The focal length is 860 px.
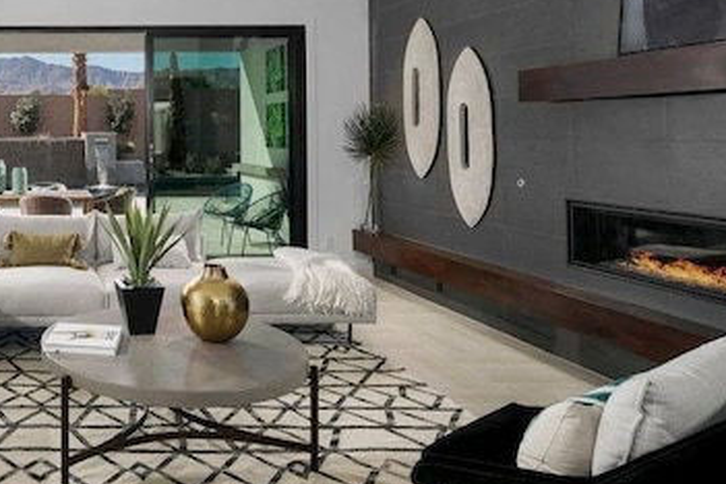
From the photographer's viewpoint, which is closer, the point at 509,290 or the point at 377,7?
the point at 509,290

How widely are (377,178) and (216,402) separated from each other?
15.3ft

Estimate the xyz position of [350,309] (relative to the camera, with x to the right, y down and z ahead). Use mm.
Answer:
(-79, 383, 5030)

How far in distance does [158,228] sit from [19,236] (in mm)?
2044

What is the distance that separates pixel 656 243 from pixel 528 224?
1.04 m

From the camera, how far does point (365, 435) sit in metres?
3.66

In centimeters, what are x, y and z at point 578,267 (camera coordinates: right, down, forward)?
(114, 13, 482)

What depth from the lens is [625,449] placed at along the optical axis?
6.70ft

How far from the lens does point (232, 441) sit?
348 centimetres

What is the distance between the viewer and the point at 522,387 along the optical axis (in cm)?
446

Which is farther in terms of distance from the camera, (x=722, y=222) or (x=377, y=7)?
(x=377, y=7)

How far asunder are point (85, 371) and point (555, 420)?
5.20ft

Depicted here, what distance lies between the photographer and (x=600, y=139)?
4.55 meters

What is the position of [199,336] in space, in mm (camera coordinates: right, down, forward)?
(-645, 371, 3372)

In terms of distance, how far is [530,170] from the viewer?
5.19 meters

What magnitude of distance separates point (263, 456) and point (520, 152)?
106 inches

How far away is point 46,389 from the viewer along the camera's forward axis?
161 inches

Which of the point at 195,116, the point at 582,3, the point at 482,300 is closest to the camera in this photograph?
the point at 582,3

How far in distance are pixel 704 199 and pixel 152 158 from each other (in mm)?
4742

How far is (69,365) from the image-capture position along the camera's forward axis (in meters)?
3.00

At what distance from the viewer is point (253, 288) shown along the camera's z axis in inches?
195

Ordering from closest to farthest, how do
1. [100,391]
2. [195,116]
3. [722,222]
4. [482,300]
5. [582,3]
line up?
[100,391], [722,222], [582,3], [482,300], [195,116]
